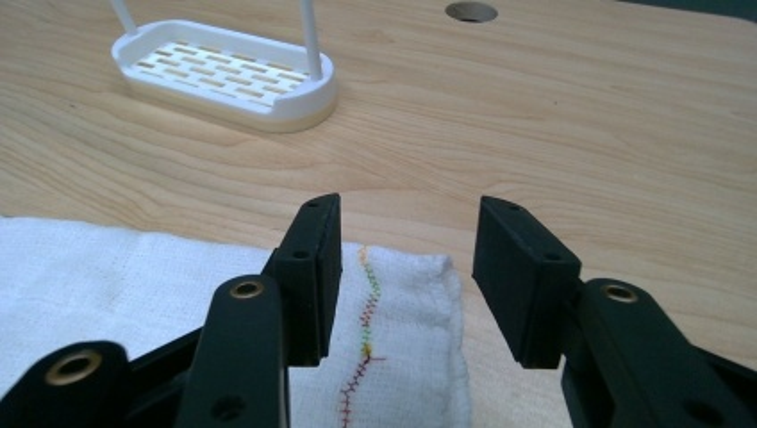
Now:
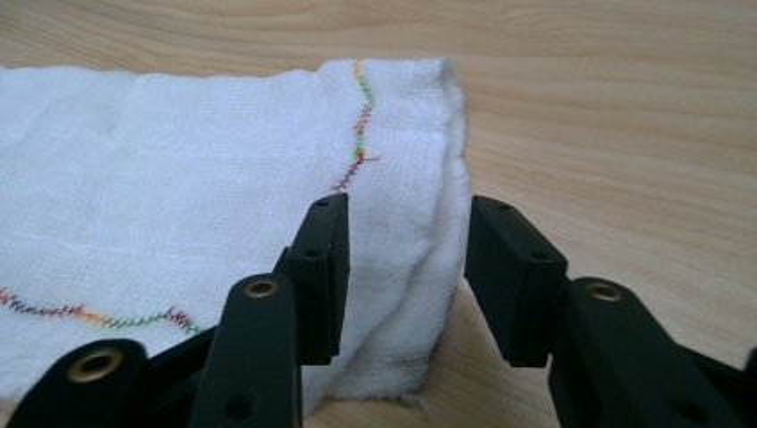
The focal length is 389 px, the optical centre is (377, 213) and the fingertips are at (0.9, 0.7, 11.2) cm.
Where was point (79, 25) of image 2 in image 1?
[81, 162]
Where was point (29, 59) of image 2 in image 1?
[24, 197]
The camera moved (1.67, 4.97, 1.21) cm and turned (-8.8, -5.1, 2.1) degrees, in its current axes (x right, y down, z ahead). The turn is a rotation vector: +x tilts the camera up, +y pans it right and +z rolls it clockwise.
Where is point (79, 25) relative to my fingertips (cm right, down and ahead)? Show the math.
In image 1: (81, 162)
Lens distortion: small
With the camera's turn undone = (81, 162) rotated by (8.8, 5.1, -2.1) degrees = (122, 115)
Shift in y = 115 - 25 = 90 px
Pixels from centre = 115 - 213 = -98 px
Depth = (focal length · move down - pixels from centre · move ahead) / shift = (389 · 4.97 - (-98) · 1.21) / 90 = (1933.33 - (-118.58)) / 90 = 2051.91 / 90 = 22.8 cm
Right of the camera ≈ -17.7 cm
Down from the camera ≈ -11.1 cm
From the fingertips = (right, down, depth) - fingertips = (-17.7, -11.1, 22.8) - (0.9, 0.7, 11.2) = (-18.6, -11.8, 11.6) cm
Would the fingertips close on that exact spot? no
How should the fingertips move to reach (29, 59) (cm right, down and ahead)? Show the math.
In image 1: (24, 197)
Lens distortion: small
With the camera's turn undone = (24, 197) rotated by (8.8, 5.1, -2.1) degrees = (77, 151)
Shift in y = 151 - 59 = 92 px
Pixels from centre = 151 - 213 = -62 px
Depth = (focal length · move down - pixels from centre · move ahead) / shift = (389 · 4.97 - (-62) · 1.21) / 92 = (1933.33 - (-75.02)) / 92 = 2008.35 / 92 = 21.8 cm
Right of the camera ≈ -19.7 cm
Down from the camera ≈ -8.7 cm
From the fingertips = (right, down, depth) - fingertips = (-19.7, -8.7, 21.8) - (0.9, 0.7, 11.2) = (-20.6, -9.4, 10.6) cm
Would the fingertips close on that exact spot? no
